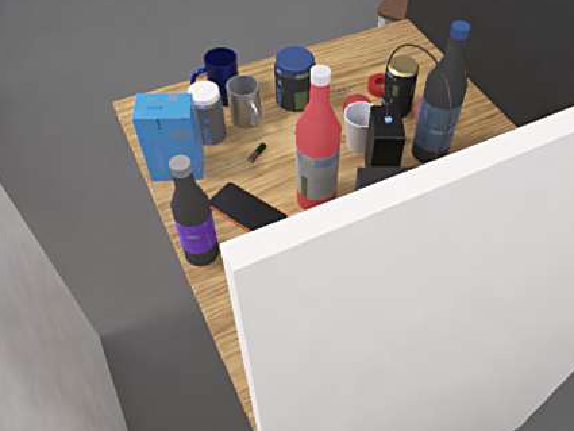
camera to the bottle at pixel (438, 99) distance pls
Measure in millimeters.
Around 992 mm
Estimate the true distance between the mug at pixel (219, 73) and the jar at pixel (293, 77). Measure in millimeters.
Around 152 mm
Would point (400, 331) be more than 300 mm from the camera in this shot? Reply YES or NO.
YES
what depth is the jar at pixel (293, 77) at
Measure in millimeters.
Around 1145 mm
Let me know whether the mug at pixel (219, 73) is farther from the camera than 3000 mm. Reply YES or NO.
NO
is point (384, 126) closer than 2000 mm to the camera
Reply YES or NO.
YES
